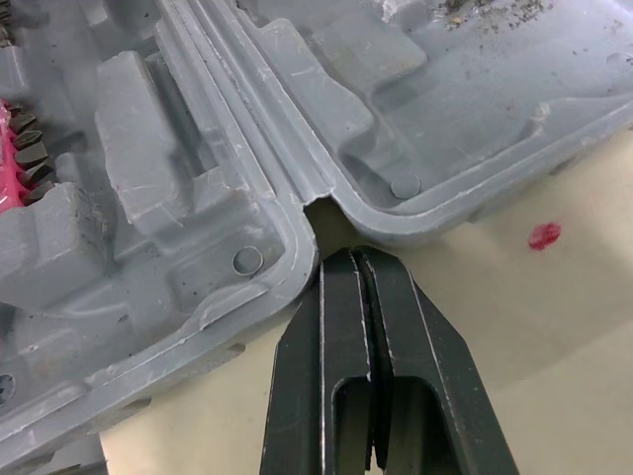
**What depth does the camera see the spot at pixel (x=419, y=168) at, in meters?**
0.102

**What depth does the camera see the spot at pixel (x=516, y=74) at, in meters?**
0.108

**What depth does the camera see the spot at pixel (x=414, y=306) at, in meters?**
0.068

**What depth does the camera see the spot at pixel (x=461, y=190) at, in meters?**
0.081

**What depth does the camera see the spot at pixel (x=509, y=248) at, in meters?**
0.100

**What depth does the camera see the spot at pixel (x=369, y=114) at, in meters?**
0.094

